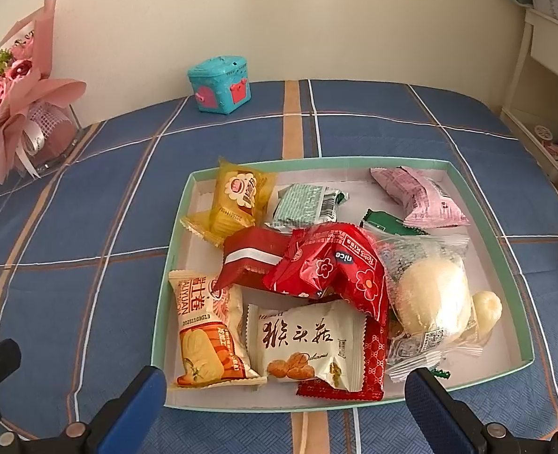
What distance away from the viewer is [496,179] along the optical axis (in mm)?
309

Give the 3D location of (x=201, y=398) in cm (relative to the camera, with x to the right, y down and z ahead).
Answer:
(-5.8, 12.1, 17.7)

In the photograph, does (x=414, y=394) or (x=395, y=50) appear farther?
(x=395, y=50)

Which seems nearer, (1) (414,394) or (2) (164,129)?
(1) (414,394)

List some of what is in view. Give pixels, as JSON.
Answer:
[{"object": "clear wrapper", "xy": [427, 291]}]

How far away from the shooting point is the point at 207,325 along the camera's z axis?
0.174 meters

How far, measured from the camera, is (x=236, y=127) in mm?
403

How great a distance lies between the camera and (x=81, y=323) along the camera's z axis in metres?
0.227

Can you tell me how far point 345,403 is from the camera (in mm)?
157

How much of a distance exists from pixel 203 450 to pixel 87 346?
149 millimetres

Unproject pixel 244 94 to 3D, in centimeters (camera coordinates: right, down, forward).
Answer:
(-5.7, -22.7, 45.1)

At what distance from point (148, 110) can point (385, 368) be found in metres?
0.591

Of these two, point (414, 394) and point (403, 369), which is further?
point (403, 369)

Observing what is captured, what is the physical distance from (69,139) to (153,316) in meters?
0.508

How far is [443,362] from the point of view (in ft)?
0.579

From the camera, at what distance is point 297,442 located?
153 mm

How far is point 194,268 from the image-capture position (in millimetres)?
249

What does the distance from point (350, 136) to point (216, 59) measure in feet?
0.846
